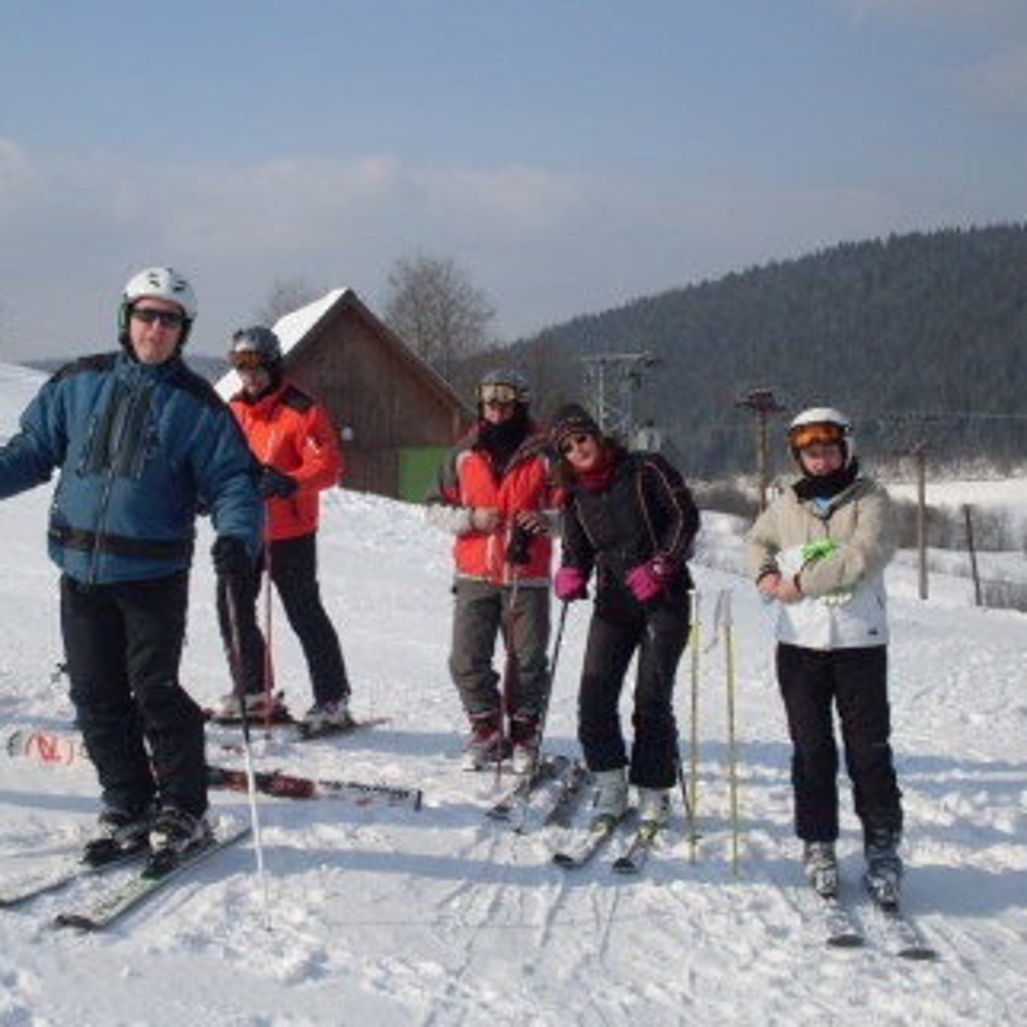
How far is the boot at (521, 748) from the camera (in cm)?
735.0
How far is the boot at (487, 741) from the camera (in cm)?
738.0
